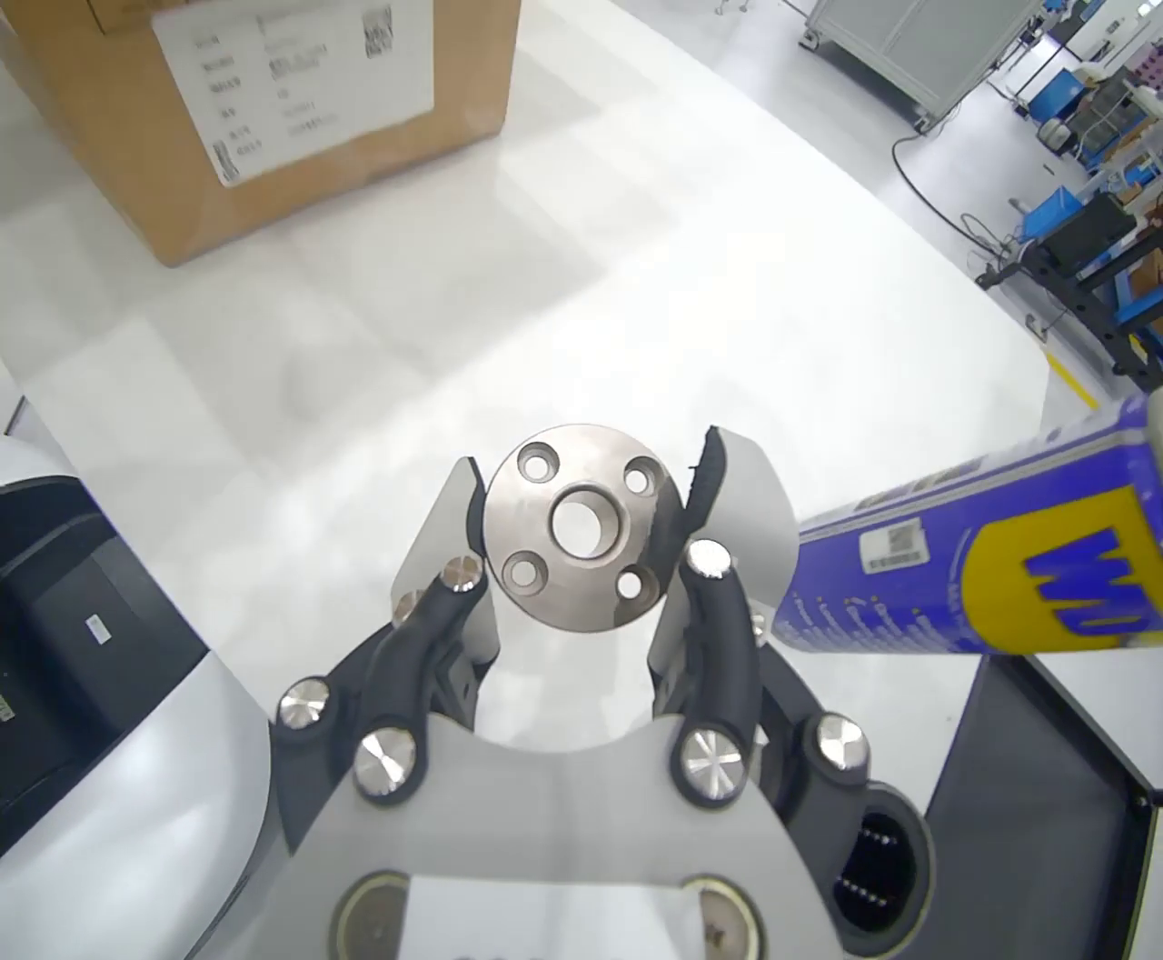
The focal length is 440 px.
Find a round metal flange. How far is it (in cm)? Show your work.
Position in the image: (600, 581)
Endpoints: (583, 425), (583, 631)
Span in pixels = 631 − 425 = 206 px
Physical span ≈ 5.4 cm
Distance from the camera = focal length × physical span ÷ span in pixels = 440 × 5.4 ÷ 206 = 11.5 cm
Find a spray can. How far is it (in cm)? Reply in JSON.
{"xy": [934, 558], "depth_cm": 13.0}
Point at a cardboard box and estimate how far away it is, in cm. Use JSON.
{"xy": [175, 108], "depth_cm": 16.3}
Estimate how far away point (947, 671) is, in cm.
22.7
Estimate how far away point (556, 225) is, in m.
0.282
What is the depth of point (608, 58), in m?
0.375
